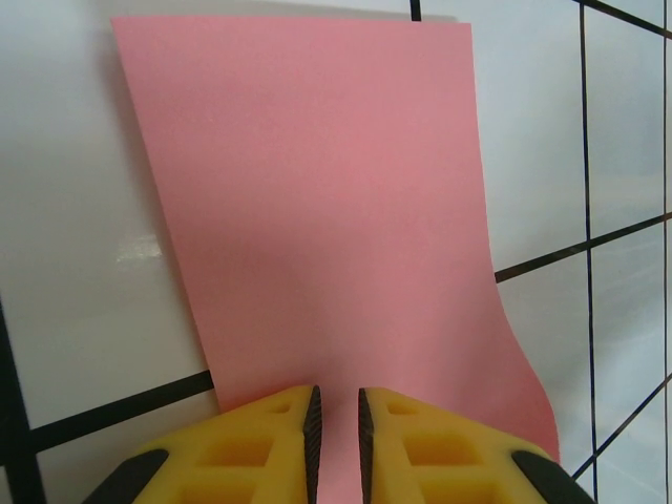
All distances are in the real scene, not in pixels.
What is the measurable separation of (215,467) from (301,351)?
36 millimetres

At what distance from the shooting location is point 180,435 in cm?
6.9

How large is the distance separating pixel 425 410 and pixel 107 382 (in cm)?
5.7

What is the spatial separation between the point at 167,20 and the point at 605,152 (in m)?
0.188

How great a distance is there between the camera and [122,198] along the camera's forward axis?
7.1cm

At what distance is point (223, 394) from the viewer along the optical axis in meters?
0.083

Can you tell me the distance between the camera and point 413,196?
0.112 meters

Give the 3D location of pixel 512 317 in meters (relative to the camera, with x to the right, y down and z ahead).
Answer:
(0.063, 0.022, 0.145)

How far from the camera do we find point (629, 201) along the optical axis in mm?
204

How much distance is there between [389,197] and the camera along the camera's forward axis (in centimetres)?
10.7

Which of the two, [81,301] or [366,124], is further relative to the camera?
[366,124]

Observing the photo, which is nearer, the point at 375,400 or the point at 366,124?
the point at 375,400

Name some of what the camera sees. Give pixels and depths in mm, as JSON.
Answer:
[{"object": "paper", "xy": [326, 210], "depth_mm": 96}]

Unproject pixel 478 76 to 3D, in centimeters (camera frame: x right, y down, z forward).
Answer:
(4.5, -5.5, 12.8)

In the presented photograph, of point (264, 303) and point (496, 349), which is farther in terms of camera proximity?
point (496, 349)

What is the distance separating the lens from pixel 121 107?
70 mm

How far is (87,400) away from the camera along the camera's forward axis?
0.227 ft

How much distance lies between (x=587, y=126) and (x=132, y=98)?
0.177 meters
